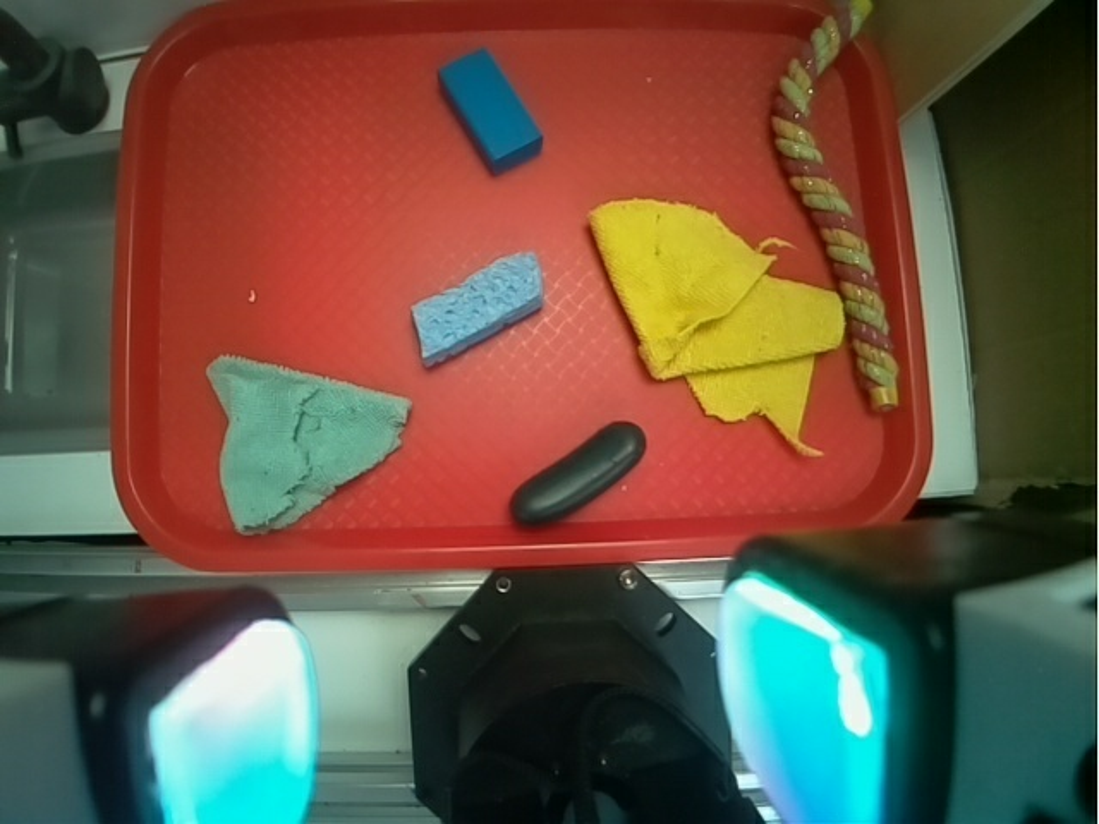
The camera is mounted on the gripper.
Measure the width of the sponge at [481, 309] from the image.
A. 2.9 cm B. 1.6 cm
A
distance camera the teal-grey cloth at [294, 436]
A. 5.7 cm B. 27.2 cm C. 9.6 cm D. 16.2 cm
B
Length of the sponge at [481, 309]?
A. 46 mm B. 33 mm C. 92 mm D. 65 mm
D
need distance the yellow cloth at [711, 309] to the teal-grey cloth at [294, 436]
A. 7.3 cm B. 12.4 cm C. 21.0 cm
C
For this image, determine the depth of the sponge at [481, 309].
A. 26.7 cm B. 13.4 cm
A
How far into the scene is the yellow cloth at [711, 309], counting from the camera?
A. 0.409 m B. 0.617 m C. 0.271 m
C
